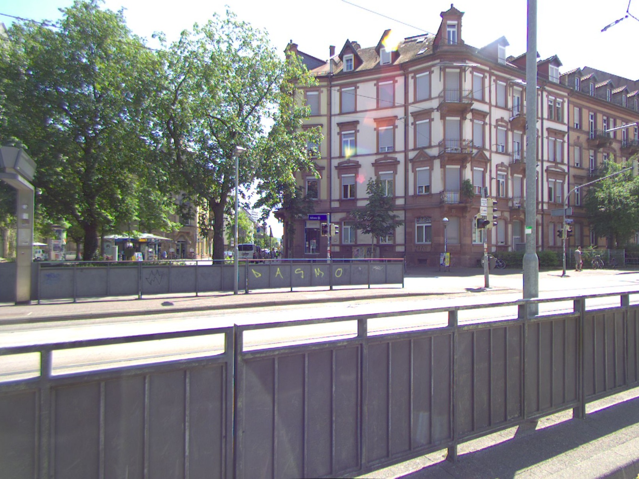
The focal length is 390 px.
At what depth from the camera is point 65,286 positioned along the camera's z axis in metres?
9.83

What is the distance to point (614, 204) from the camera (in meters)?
30.7

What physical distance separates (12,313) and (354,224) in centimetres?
2240

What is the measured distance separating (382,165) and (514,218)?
12503 mm

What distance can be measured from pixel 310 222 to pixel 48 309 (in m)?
26.9

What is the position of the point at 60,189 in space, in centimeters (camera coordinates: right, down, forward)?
(-1115, -206, 1760)

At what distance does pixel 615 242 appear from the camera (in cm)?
3318

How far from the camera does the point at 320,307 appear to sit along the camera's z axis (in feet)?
31.8

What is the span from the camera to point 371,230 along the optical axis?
91.7ft

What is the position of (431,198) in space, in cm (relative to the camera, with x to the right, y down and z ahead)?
(867, -301, 3011)

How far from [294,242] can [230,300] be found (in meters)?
25.1

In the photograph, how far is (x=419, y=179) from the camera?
30.8 meters

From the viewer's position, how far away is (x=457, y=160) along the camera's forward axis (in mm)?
29753

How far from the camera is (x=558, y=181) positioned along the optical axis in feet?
116

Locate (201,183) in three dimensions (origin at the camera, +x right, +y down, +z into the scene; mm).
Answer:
(-6339, -2899, 21653)

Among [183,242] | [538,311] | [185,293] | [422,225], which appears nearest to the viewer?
[538,311]

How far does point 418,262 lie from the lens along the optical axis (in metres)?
30.5

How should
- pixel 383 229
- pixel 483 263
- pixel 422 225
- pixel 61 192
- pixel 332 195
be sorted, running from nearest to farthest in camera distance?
pixel 483 263 < pixel 61 192 < pixel 383 229 < pixel 422 225 < pixel 332 195

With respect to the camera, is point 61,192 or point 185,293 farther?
point 61,192

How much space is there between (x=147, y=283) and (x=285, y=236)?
83.6ft

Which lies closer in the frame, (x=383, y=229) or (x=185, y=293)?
(x=185, y=293)

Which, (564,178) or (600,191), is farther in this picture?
(564,178)

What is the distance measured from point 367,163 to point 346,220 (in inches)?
198
